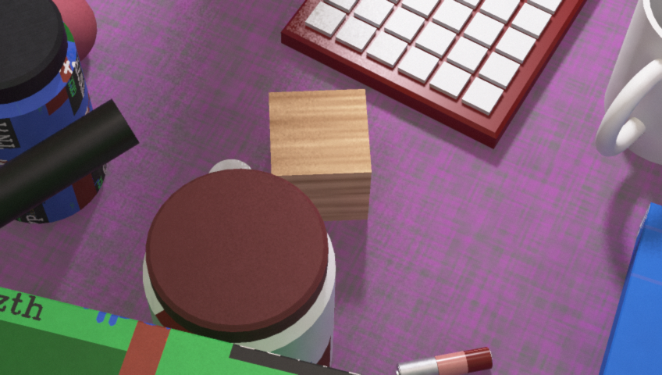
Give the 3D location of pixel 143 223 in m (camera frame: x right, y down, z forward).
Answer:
(-0.094, 0.018, 0.637)

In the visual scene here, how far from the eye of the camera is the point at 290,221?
51.0 centimetres

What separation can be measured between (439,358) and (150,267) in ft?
0.526

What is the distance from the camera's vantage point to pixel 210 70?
2.243ft

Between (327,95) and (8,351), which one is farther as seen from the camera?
(327,95)

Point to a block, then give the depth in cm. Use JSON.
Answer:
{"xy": [323, 148], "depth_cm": 60.5}

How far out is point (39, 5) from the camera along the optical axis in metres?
0.552

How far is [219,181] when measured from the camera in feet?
1.703

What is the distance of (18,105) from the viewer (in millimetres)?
546

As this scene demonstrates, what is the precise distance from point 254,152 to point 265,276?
0.170 metres

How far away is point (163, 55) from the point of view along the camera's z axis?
688 mm

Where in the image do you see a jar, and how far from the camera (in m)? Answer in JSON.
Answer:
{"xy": [243, 265], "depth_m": 0.500}

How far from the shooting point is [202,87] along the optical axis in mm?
678

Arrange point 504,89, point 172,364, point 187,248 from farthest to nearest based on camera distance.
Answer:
point 504,89
point 187,248
point 172,364

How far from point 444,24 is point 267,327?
25.2 cm

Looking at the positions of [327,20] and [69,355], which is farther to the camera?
[327,20]

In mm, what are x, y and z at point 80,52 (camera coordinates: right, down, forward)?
(-130, -70, 663)

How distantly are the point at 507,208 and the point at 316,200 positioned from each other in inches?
3.92

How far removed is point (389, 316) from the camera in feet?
2.015
